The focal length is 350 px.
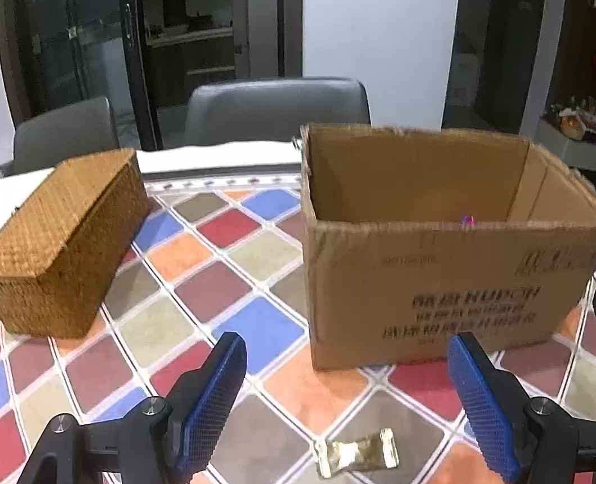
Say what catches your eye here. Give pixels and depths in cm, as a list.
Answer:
- gold candy (357, 453): 21.1 cm

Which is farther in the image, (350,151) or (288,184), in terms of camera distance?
(288,184)

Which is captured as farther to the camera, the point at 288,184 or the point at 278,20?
the point at 278,20

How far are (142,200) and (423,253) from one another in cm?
40.8

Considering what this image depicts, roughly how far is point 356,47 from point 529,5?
6.774 feet

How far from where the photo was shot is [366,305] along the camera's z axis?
0.704ft

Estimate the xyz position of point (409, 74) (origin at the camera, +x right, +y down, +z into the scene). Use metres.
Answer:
(0.424, -0.669, 1.209)

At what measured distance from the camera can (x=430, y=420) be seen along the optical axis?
0.756 ft

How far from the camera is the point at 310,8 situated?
1.069 metres

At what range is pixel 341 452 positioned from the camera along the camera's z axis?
0.213 m

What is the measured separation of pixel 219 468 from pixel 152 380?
102mm

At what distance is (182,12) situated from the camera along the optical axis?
289.4cm

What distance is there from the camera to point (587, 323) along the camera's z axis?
273mm

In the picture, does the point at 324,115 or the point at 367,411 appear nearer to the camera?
the point at 367,411

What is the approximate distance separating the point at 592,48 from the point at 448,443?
2.729 meters

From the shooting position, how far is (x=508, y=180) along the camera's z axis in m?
0.307

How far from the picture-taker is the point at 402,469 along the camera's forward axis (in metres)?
0.202

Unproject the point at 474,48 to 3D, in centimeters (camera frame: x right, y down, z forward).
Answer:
(172.8, -200.8, 280.5)
